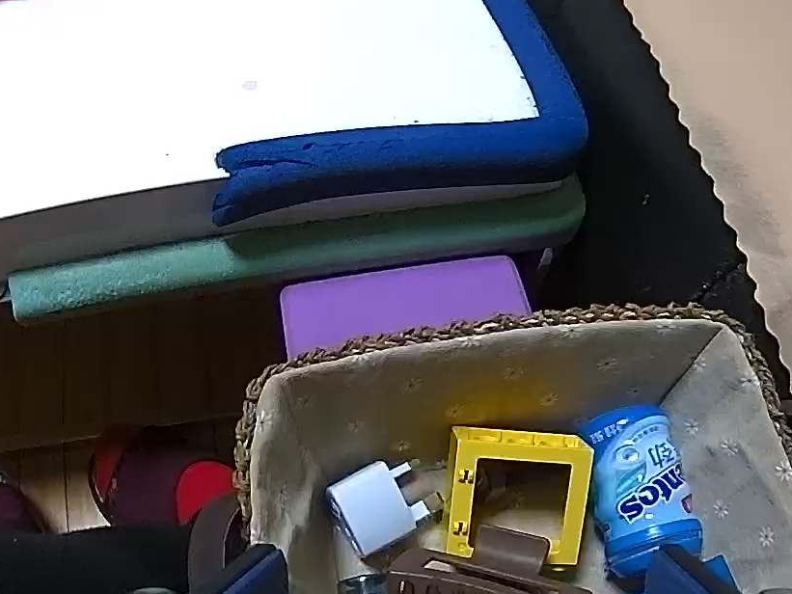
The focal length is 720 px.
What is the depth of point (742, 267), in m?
0.319
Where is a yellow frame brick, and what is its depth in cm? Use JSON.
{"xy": [520, 495], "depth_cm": 32.7}
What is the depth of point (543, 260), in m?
0.466
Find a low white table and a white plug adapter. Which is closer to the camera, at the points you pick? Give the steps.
Low white table: at (177, 51), depth ≈ 38.0 cm
White plug adapter: at (375, 509), depth ≈ 30.3 cm
Compare the depths: 30.3 < 38.0
Answer: white plug adapter
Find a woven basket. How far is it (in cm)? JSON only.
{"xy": [731, 440], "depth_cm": 31.2}
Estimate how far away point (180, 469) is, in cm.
49.1
